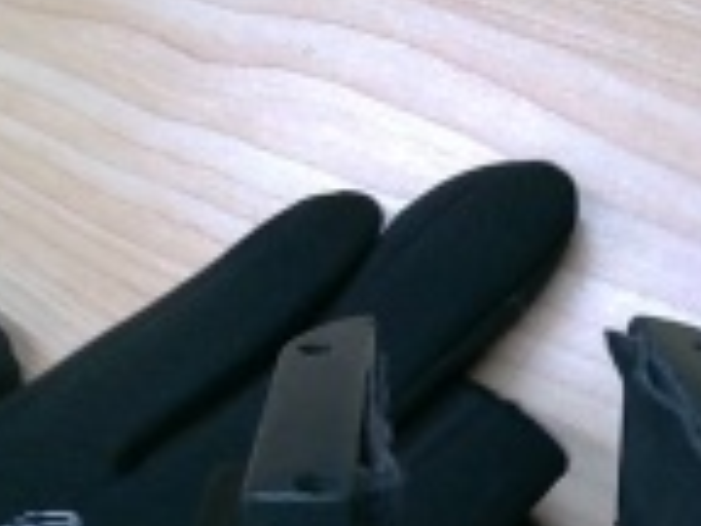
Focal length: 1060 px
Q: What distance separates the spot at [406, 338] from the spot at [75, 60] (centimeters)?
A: About 11.7 cm.
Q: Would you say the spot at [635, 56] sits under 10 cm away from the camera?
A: no
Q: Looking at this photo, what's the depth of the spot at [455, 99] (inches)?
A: I'd estimate 8.2 in.
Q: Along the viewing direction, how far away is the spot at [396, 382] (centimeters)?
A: Estimated at 16.8 cm.
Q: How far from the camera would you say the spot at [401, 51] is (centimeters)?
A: Estimated at 21.8 cm.
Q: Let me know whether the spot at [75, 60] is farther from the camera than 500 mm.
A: no
